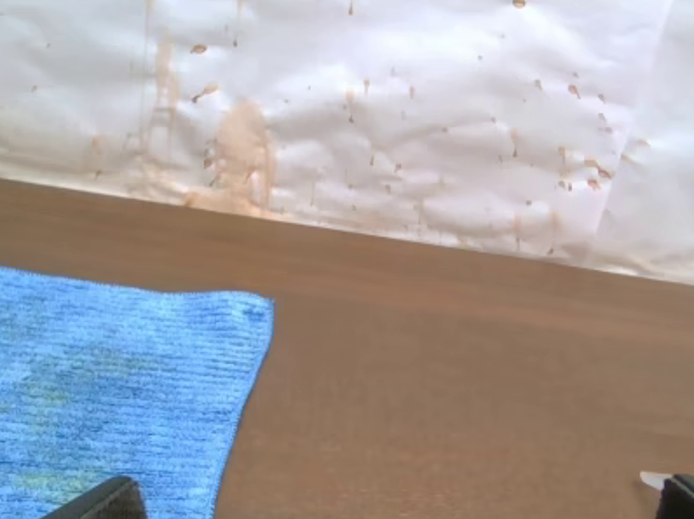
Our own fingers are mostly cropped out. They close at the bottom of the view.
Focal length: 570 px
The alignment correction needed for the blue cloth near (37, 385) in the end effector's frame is 0.223 m left and 0.121 m down.
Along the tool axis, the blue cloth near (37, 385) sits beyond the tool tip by 0.194 m.
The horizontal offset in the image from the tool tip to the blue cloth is 0.223 m left.
